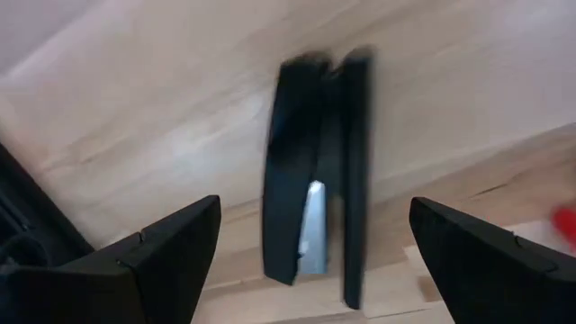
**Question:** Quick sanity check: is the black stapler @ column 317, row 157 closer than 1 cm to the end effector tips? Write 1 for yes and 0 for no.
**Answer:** 0

